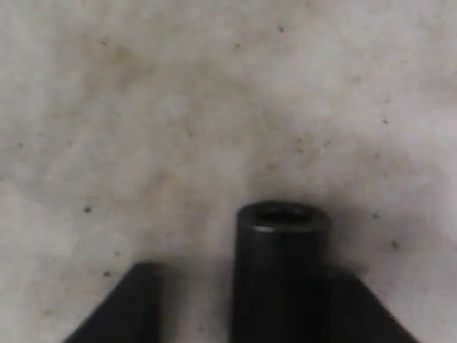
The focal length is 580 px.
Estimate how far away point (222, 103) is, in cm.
11.4
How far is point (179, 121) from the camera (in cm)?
11.5
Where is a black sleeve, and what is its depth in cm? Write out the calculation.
Position in the image: (278, 315)
Opposite edges: (231, 300), (326, 303)
Size in the image = √((326 - 231)² + (303 - 300)²) = 95 px
Real size ≈ 1.8 cm
Depth = focal length · real size / size in the image = 580 · 1.8 / 95 = 11.0 cm
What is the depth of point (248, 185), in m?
0.117
